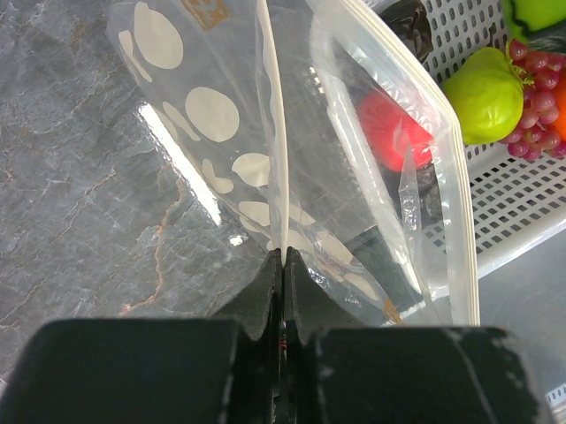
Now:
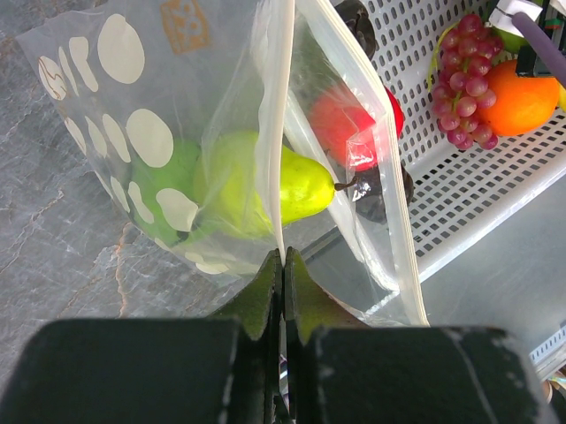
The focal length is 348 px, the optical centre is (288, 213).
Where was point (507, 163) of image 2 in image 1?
[561, 176]
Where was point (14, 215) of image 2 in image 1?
[70, 188]
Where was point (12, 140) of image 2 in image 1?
[76, 117]
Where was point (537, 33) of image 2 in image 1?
out of view
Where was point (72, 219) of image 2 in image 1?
[121, 197]
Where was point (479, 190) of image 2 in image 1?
[528, 202]
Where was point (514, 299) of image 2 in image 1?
[554, 323]
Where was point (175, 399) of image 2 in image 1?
on the gripper
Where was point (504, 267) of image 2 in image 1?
[546, 287]
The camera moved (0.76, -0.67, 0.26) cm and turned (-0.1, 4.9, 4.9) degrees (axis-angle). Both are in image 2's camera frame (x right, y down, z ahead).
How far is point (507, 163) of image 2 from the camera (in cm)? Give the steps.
In image 1: (561, 176)
Lens distortion: small
Corrected for the turn = (561, 176) rotated by (0.1, -4.9, -4.9) degrees = (512, 157)
Shift in y = 157 − 163 = -6 px, too small to triangulate
Depth by eye ≈ 35.4 cm
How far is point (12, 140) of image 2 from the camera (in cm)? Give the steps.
In image 1: (76, 117)
Lens distortion: small
Corrected for the turn = (76, 117) rotated by (0.1, -4.9, -4.9) degrees = (25, 131)
Shift in x = 25 − 12 = 13 px
Pixels from centre = 25 − 288 = -263 px
Depth = (focal length × move right − pixels from centre × move ahead) / shift = (348 × 0.76 − (-263) × 0.26) / 13 = (264.48 − (-68.38)) / 13 = 332.86 / 13 = 25.6 cm
